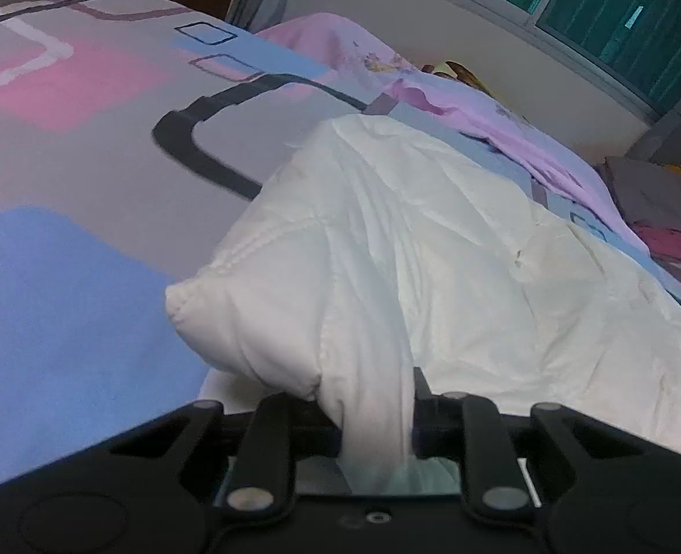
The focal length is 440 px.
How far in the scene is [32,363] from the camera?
0.160 meters

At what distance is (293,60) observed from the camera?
1.671 feet

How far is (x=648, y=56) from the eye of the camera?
1.363m

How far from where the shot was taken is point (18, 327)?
16.8 centimetres

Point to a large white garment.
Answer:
(449, 251)

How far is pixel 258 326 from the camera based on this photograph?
0.109m

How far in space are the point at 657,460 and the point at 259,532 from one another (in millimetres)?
69

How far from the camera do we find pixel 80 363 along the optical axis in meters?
0.172

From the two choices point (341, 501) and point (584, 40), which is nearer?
point (341, 501)

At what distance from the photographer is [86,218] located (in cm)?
22.8

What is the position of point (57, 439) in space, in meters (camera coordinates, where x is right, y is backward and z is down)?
(-0.120, -0.144, 0.067)

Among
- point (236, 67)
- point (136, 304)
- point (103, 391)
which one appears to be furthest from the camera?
point (236, 67)

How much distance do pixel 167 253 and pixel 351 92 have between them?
356mm

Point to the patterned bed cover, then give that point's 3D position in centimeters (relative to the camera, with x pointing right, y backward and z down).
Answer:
(70, 156), at (-19.1, -25.4, -8.3)

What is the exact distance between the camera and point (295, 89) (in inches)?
17.45

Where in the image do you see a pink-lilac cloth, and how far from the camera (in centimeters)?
[423, 88], 64.1 centimeters

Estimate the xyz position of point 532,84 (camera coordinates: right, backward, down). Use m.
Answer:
(0.789, -1.565, -0.815)

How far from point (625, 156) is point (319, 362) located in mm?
2057

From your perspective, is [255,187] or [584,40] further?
[584,40]

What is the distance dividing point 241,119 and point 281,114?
4.8 cm
